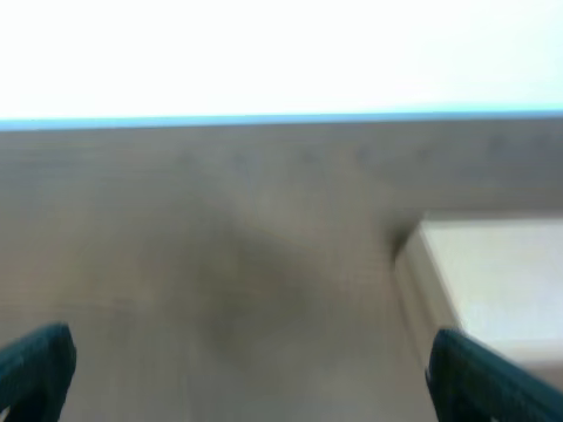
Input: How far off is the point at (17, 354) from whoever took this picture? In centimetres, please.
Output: 7.0
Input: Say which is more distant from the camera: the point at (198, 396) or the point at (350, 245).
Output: point at (350, 245)
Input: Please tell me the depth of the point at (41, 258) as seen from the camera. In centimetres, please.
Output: 48.1
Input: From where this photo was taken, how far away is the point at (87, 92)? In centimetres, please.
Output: 60.3
